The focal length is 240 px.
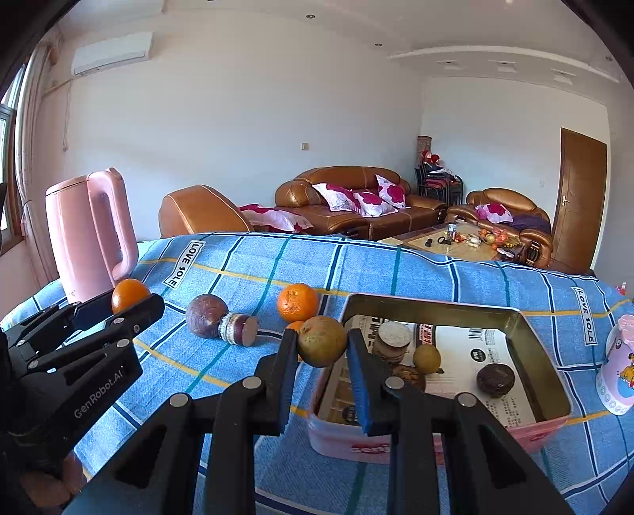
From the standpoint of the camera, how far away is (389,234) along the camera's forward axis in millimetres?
2306

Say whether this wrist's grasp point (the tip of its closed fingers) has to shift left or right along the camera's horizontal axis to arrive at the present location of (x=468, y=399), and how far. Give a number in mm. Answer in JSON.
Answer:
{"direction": "right", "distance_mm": 50}

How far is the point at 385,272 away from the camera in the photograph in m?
0.29

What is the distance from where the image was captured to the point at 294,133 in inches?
93.15

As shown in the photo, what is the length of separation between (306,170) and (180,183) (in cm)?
142.3

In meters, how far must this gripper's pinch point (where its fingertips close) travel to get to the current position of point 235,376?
0.12

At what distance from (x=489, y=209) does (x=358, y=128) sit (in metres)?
2.08

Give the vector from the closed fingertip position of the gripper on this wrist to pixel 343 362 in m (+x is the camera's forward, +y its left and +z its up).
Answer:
(0.087, -0.021, -0.048)

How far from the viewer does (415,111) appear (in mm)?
3436

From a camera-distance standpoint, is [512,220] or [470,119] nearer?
[512,220]

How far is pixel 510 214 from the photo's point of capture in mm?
2462

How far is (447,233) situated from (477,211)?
1.76m

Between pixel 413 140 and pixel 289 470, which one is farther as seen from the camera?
pixel 413 140

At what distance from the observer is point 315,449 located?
0.14 meters

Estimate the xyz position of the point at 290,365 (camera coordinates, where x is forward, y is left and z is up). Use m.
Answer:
(0.096, 0.012, -0.039)

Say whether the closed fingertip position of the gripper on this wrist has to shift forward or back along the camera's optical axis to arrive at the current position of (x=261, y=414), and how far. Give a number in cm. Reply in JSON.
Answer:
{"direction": "back", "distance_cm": 6.2}

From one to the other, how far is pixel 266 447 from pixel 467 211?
3456 mm

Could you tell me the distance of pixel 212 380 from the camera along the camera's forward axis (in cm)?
19.0

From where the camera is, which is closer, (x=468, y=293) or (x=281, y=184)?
(x=468, y=293)

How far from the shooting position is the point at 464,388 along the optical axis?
174 mm

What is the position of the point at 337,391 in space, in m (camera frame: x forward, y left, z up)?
(0.186, -0.014, -0.099)

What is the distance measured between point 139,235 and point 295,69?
2394 millimetres

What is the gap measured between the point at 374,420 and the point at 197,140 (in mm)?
2409

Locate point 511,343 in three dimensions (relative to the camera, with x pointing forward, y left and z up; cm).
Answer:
(20.7, -22.0, -8.1)

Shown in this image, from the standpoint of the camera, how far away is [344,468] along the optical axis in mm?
125

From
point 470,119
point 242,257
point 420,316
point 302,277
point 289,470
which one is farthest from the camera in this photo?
point 470,119

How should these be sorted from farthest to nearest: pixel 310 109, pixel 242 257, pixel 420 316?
1. pixel 310 109
2. pixel 242 257
3. pixel 420 316
